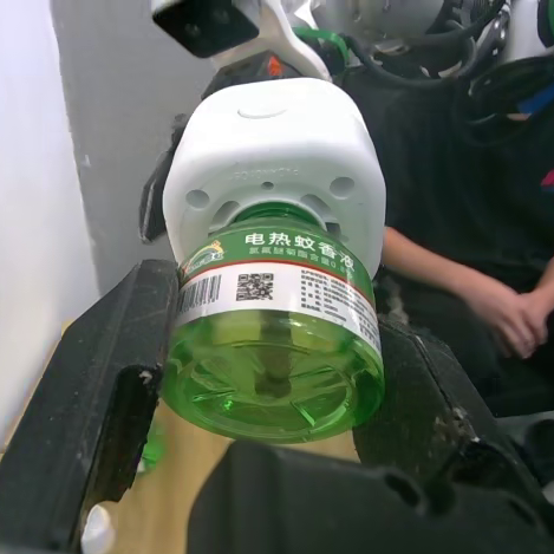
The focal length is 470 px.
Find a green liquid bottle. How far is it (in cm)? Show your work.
Pixel: (274, 363)
Opposite edges: (179, 309), (378, 338)
Span in pixels = √((378 − 179)² + (338 − 309)²) = 201 px
Real span ≈ 3.3 cm
Distance from the camera = focal length × real span ÷ span in pixels = 470 × 3.3 ÷ 201 = 7.7 cm
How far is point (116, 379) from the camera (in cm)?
6.1
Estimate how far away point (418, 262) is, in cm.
83.2
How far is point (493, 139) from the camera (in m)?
0.802
